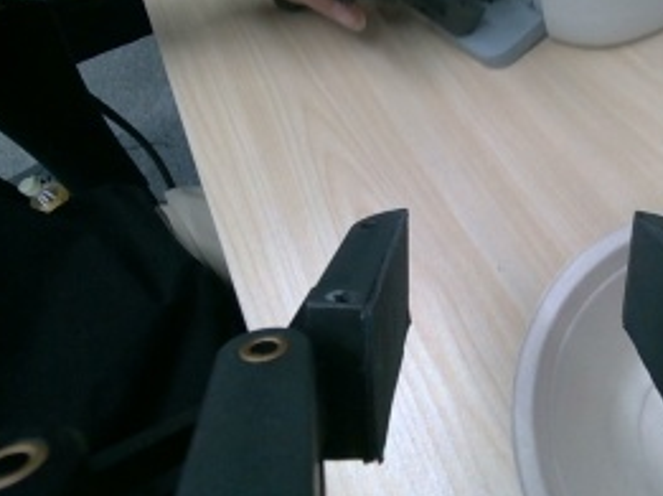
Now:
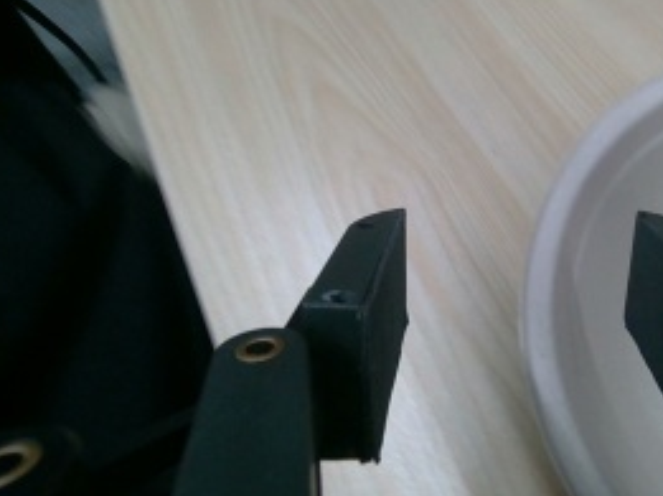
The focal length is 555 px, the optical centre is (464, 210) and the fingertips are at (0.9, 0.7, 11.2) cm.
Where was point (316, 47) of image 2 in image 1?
[358, 177]
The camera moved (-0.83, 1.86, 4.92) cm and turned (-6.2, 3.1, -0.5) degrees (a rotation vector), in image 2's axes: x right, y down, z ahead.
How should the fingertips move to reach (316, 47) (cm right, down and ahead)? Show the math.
Same point in image 1: (358, 177)
Lens distortion: small
Corrected for the turn = (358, 177) rotated by (6.2, -3.1, 0.5) degrees = (326, 114)
Disparity in y = 114 - 47 = 67 px
Pixels from centre = 114 - 210 = -96 px
Depth = (focal length * move down - pixels from centre * move ahead) / disparity = (555 * 1.86 - (-96) * 4.92) / 67 = (1032.3 - (-472.32)) / 67 = 1504.62 / 67 = 22.5 cm
Right of the camera = (x - centre x) * depth / focal length = (316 - 464) * 22.5 / 555 = -6.0 cm
Down from the camera = (y - centre y) * depth / focal length = (47 - 210) * 22.5 / 555 = -6.6 cm
From the fingertips = (right, down, depth) - fingertips = (-6.0, -6.6, 22.5) - (0.9, 0.7, 11.2) = (-6.9, -7.3, 11.3) cm
Is that point where the fingertips would close? no
